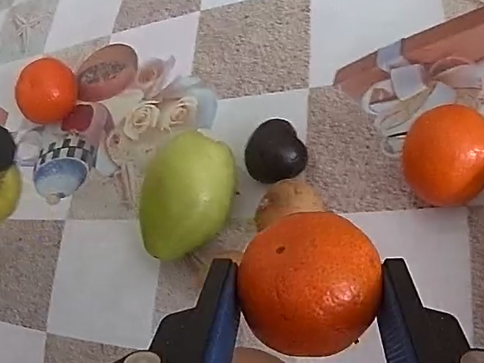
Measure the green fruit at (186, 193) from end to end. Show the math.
Actual size ≈ 5.2 cm
Opposite edges: (168, 259), (203, 134)
Size in pixels = √((203 - 168)² + (259 - 134)²) = 130 px
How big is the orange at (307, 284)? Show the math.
Actual size ≈ 3.1 cm
Opposite edges: (237, 284), (382, 284)
Size in pixels = 382 - 237 = 145 px
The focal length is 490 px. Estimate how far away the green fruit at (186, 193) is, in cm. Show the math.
Depth = focal length · actual size / size in pixels = 490 · 5.2 / 130 = 19.6 cm
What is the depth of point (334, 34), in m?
0.229
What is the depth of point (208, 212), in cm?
18.2
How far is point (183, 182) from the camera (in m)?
0.180
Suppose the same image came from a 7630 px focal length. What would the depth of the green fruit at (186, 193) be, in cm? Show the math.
Depth = focal length · actual size / size in pixels = 7630 · 5.2 / 130 = 305.2 cm
